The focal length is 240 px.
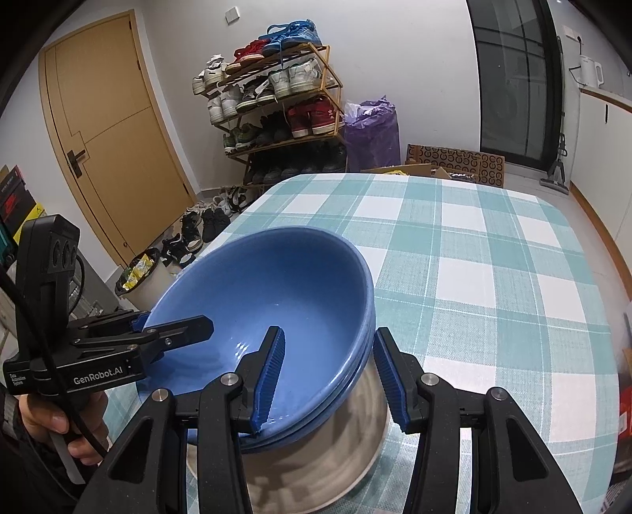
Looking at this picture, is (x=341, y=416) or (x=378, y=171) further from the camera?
(x=378, y=171)

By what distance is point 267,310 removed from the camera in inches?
8.23

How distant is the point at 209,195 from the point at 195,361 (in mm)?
2097

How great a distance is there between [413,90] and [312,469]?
124.6 cm

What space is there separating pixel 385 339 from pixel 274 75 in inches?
42.67

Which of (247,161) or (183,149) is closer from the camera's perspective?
(247,161)

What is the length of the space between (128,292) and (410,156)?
1355 mm

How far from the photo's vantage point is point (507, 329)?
0.203 meters

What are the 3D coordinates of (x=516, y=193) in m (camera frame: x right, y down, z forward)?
(0.402, -0.170, 0.376)

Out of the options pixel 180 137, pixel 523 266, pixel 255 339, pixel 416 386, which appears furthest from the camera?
pixel 180 137

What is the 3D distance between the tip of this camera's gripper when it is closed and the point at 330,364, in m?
0.038

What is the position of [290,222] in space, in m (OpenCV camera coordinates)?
(-0.067, -0.092, 0.432)

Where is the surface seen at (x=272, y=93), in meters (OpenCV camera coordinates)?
(-0.235, -0.771, 0.806)

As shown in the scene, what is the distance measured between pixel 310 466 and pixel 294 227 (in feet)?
0.627

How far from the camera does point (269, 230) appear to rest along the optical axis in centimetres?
19.8

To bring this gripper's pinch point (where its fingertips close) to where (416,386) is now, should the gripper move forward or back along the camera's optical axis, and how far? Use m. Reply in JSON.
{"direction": "back", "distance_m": 0.055}

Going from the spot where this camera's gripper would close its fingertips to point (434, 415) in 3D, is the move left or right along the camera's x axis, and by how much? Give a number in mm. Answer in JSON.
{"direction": "right", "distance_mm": 30}

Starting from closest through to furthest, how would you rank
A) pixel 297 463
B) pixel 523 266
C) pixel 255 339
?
pixel 297 463, pixel 255 339, pixel 523 266

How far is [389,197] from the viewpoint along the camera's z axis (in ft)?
1.416

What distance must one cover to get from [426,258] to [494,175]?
973mm

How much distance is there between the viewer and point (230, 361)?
18.7 cm

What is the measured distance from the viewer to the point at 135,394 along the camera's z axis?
0.217m

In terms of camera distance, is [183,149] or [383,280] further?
[183,149]

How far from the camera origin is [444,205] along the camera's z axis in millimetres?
383

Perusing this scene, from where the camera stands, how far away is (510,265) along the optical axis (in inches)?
10.27

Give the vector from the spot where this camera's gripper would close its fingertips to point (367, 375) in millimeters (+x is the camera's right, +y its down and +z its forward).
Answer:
(32, 48, 56)

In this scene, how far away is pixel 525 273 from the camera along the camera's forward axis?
0.803 ft
